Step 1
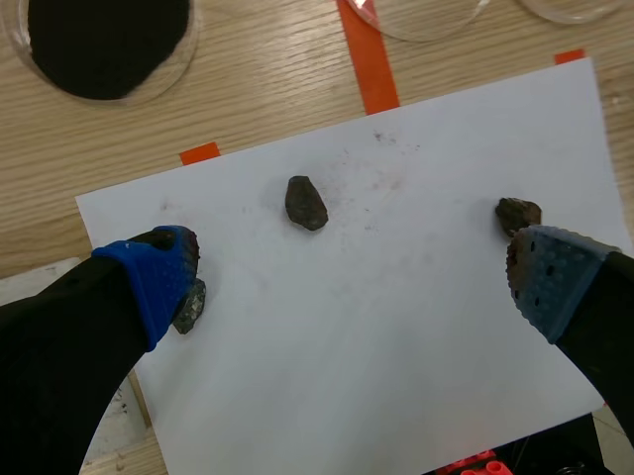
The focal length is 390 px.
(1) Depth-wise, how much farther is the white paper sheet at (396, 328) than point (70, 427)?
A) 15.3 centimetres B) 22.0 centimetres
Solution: A
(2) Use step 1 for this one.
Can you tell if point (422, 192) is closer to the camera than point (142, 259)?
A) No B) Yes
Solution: A
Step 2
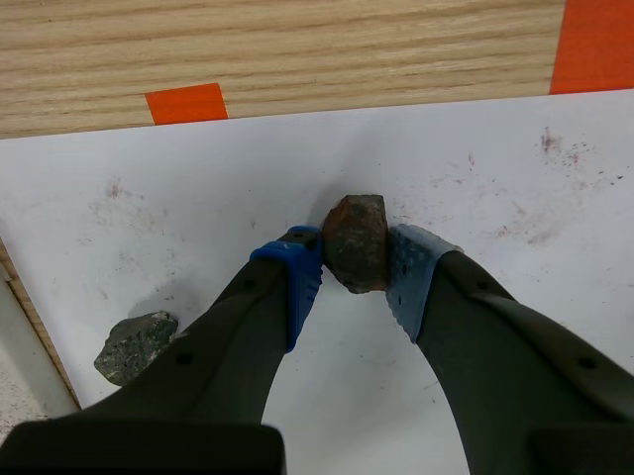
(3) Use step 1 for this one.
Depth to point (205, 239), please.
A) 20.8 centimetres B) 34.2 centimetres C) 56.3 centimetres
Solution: A
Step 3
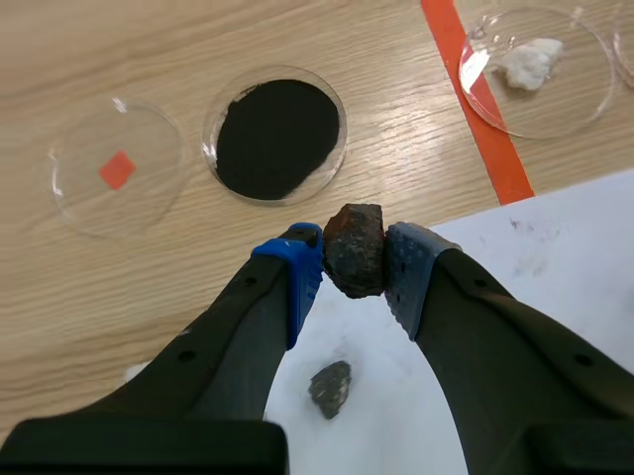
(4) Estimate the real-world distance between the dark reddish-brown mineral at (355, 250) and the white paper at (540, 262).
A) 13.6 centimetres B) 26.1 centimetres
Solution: A
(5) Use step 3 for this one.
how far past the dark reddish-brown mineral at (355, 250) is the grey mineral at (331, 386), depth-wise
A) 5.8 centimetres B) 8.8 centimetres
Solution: A
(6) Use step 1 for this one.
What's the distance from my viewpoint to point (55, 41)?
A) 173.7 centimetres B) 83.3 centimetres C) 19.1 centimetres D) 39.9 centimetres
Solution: C
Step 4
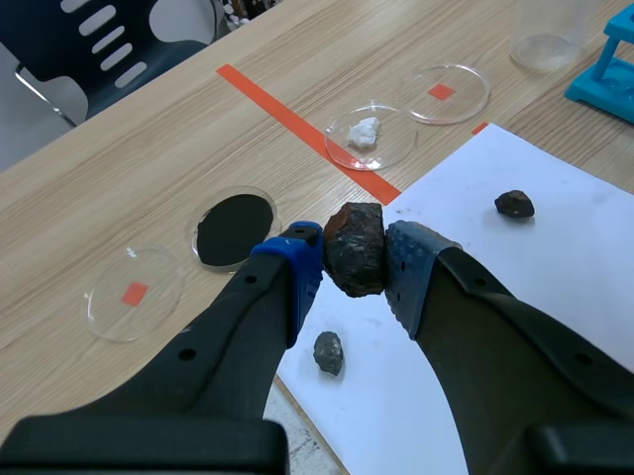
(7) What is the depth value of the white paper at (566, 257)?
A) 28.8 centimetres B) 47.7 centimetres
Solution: A
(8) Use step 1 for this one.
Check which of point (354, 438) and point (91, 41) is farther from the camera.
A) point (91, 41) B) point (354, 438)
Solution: B
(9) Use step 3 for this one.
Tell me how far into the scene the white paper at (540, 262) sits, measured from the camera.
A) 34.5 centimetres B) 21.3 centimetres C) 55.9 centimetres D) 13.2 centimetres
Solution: B
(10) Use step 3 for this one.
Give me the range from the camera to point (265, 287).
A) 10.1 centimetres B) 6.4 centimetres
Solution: A
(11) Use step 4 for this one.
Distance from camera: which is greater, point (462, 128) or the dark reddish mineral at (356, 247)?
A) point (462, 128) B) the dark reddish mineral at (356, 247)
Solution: A
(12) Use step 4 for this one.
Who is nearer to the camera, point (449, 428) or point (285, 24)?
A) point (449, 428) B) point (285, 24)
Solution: A
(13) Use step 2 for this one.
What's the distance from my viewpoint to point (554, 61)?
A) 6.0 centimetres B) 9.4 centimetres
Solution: B
